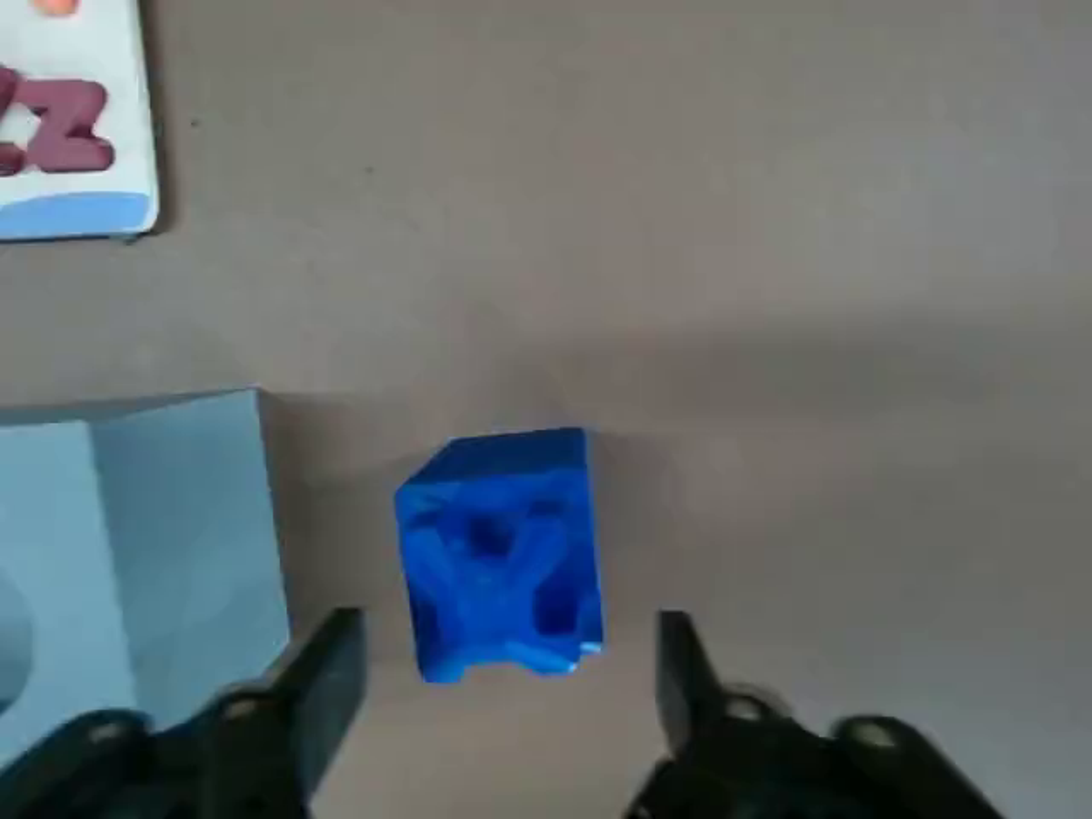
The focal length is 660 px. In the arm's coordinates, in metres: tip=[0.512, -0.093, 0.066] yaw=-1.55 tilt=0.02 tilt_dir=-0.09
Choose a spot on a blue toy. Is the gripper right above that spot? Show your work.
Blue toy: at (499, 551)
Where the gripper would land: (513, 633)
Error right in the picture ≈ -0.003 m
Error up in the picture ≈ 0.022 m
Picture right, in the arm's axes = (cos(yaw), sin(yaw)) = (cos(-1.55), sin(-1.55)) = (0.021, -1.000)
Picture up, in the arm's axes = (-sin(yaw), cos(yaw)) = (1.000, 0.021)
Move = error right · picture right + error up · picture up = -0.003 · (0.021, -1.000) + 0.022 · (1.000, 0.021) = (0.022, 0.003) m
New position = tip + move = (0.512, -0.093) + (0.022, 0.003) = (0.534, -0.090) m
Length of the move = √(0.022² + 0.003²) = 0.022 m
Lined up (within 0.02 m)? 0.022 ≥ 0.02, so no
